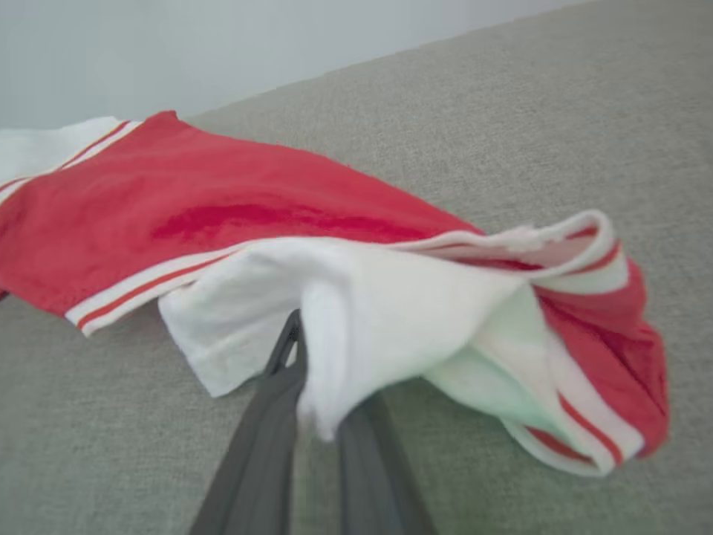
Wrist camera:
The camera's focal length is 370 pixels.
Along the camera's viewing axis, point x=504, y=108 is 0.202 metres out.
The scene depth at point x=610, y=363 is 0.096 metres.
From where the picture was taken, point x=206, y=99 is about 0.554 metres away.
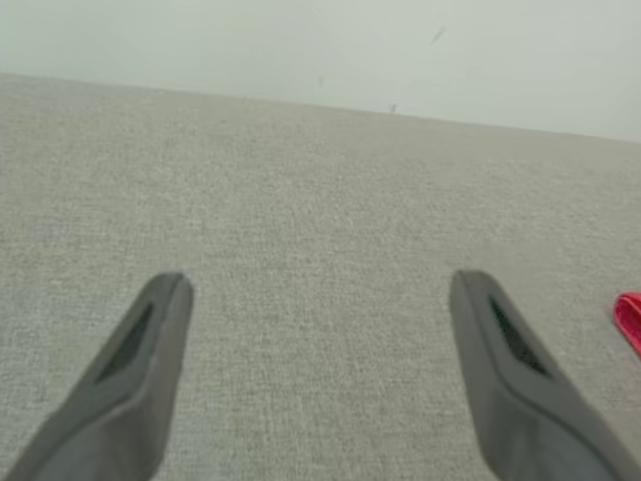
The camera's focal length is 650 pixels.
Along the camera's viewing axis, point x=127, y=176 is 0.293 metres out.
The scene depth at point x=140, y=102 is 0.361 metres.
From where the picture was taken, point x=21, y=334 is about 0.209 metres away.
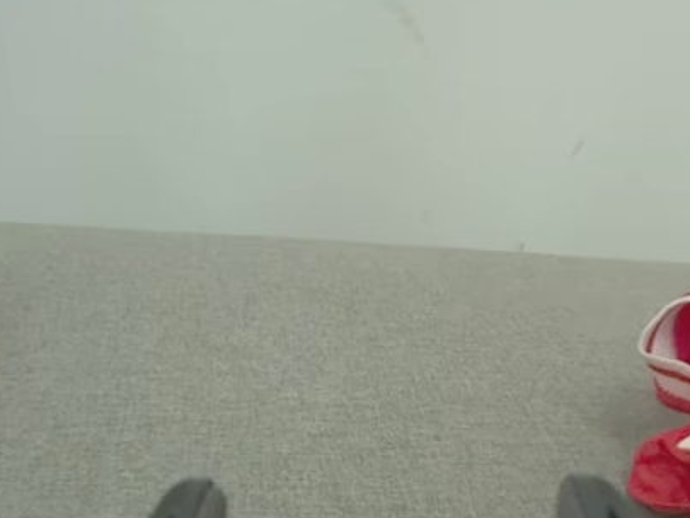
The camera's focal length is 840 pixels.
Along the camera's viewing axis, point x=246, y=133 is 0.659 metres out.
The scene depth at point x=164, y=21 is 0.617 metres.
From where the picture was taken, point x=469, y=356 is about 0.309 metres away.
